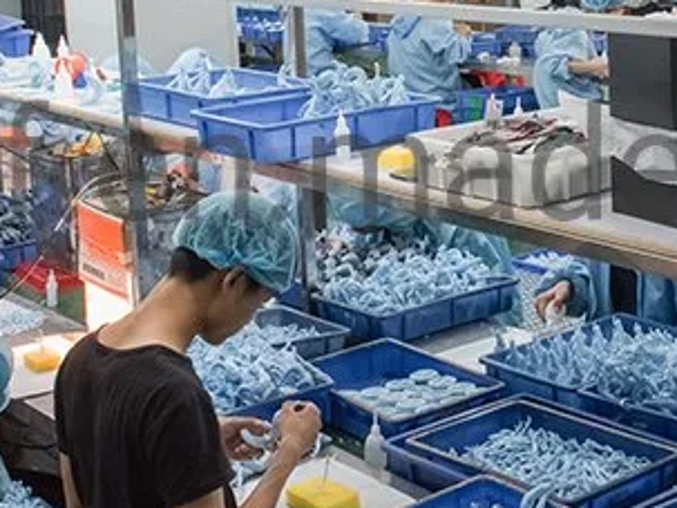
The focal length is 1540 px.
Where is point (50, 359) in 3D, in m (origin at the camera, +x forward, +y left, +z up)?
(4.51, 0.79, -0.29)

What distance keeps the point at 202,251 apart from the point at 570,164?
68 centimetres

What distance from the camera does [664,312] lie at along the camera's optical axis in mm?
4202

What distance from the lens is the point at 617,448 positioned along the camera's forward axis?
125 inches

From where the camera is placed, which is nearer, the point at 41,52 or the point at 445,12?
the point at 445,12

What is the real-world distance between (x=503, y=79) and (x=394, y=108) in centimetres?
630

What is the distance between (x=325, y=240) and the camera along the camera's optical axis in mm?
4770

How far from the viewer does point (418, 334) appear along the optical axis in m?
4.33

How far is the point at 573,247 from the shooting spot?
8.62 feet

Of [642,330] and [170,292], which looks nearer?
[170,292]

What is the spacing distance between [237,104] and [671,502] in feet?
5.25

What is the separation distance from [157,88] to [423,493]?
4.83ft

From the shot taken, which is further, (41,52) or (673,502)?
(41,52)

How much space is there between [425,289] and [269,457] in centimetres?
110

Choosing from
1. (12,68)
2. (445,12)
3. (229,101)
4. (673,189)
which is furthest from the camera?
(12,68)

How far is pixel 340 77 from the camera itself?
4.32 metres

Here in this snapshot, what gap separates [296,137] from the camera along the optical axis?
12.0 feet

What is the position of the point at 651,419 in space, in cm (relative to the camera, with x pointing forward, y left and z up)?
(327, -67, -36)

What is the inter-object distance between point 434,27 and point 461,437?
5922 millimetres

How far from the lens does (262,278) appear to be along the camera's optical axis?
103 inches

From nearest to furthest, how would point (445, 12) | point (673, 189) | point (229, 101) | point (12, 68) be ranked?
point (673, 189) < point (445, 12) < point (229, 101) < point (12, 68)

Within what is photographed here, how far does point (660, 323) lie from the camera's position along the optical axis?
4.09 m

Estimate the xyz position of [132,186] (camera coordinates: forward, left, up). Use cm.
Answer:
(431, 55, 19)
